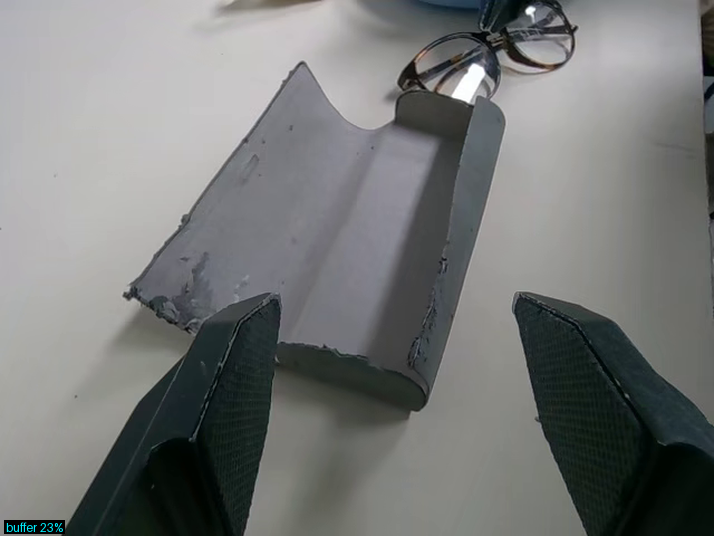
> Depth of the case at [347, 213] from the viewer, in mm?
225 mm
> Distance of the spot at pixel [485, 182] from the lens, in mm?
197 mm
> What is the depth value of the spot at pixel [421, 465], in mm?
147 mm
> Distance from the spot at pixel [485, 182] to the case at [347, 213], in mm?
69 mm
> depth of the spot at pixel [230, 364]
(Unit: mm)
71 mm
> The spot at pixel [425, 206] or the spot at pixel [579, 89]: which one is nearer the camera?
the spot at pixel [425, 206]
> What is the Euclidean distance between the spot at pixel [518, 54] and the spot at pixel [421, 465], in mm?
265 mm
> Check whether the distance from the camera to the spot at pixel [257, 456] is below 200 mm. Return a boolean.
true
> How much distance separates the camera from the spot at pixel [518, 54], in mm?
289 mm
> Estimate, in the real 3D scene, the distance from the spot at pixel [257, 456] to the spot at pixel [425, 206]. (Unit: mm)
163 mm
